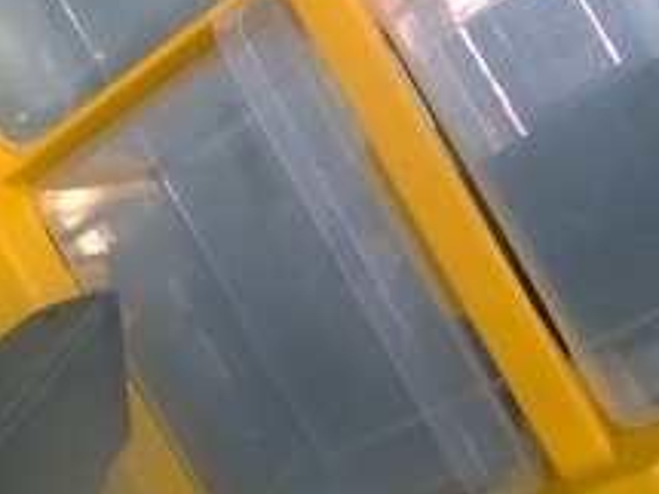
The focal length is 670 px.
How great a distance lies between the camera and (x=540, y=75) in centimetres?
13.1

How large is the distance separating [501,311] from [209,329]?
68 mm

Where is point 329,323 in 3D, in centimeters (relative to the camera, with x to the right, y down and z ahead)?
(0.0, 1.7, 14.7)

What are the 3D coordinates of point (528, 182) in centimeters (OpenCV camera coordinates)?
(4.0, -1.3, 13.3)

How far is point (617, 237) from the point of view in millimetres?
131

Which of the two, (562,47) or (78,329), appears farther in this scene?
(562,47)

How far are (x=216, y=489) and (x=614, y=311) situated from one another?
0.101 m

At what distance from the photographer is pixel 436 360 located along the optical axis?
0.434ft

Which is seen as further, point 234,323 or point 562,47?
point 234,323

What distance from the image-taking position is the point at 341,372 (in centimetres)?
14.7

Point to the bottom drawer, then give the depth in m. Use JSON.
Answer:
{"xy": [301, 357], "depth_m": 0.150}

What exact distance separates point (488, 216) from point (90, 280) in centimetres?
9.6

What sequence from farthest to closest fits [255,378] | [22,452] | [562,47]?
[255,378]
[562,47]
[22,452]

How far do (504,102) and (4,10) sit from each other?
0.119m

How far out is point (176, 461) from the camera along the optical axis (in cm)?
16.0

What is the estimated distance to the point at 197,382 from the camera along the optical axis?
0.159 meters

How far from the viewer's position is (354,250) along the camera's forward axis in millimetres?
134

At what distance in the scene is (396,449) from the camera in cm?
14.5
